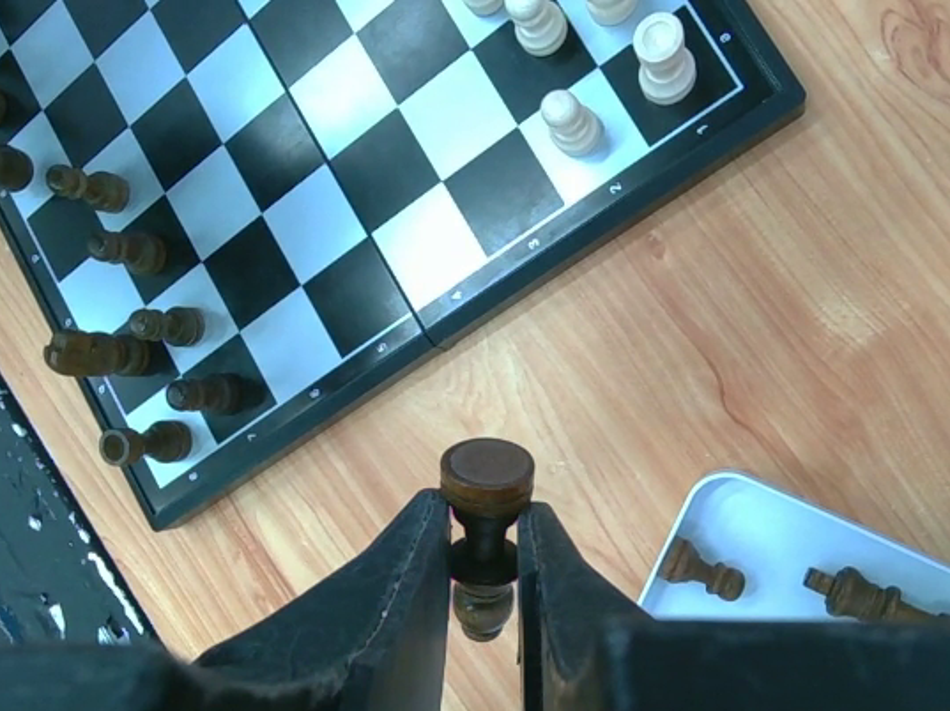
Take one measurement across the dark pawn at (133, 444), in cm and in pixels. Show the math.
True size: about 3.3 cm
Opposite edges: (100, 447), (191, 439)
Size in pixels = sqrt((191 - 100)^2 + (447 - 439)^2) = 91 px
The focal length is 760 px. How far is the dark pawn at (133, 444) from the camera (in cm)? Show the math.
Distance from the camera = focal length * true size / size in pixels = 760 * 3.3 / 91 = 27.6 cm
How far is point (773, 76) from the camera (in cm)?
22.8
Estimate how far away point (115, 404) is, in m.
0.305
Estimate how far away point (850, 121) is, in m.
0.238
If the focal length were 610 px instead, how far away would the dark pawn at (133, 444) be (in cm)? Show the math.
Distance from the camera = focal length * true size / size in pixels = 610 * 3.3 / 91 = 22.1 cm
